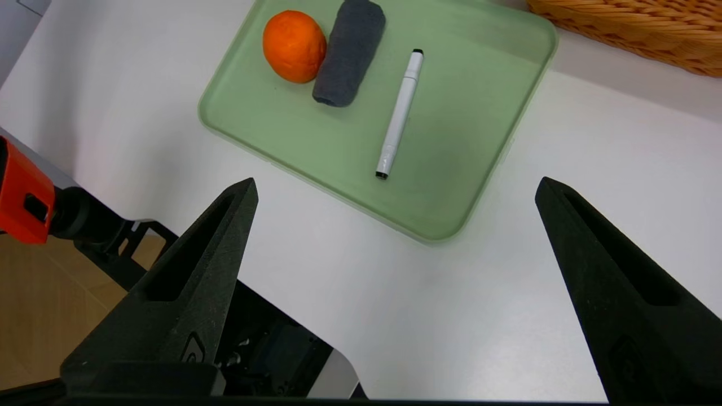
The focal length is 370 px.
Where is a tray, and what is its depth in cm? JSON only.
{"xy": [487, 43], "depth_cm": 40.2}
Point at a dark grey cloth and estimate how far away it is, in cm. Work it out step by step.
Pixel: (354, 38)
Edge pixels: (328, 45), (371, 60)
Apparent size = sqrt((371 - 328)^2 + (60 - 45)^2) = 46 px
Real size: about 5.2 cm
Depth = focal length * real size / apparent size = 370 * 5.2 / 46 = 41.8 cm
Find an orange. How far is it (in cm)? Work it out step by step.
Pixel: (294, 40)
Edge pixels: (263, 32), (323, 58)
Apparent size = sqrt((323 - 263)^2 + (58 - 32)^2) = 65 px
Real size: about 7.0 cm
Depth = focal length * real size / apparent size = 370 * 7.0 / 65 = 39.8 cm
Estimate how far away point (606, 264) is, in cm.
8.2
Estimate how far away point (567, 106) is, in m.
0.369
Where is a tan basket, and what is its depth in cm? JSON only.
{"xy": [668, 30], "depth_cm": 27.7}
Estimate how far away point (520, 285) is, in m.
0.349
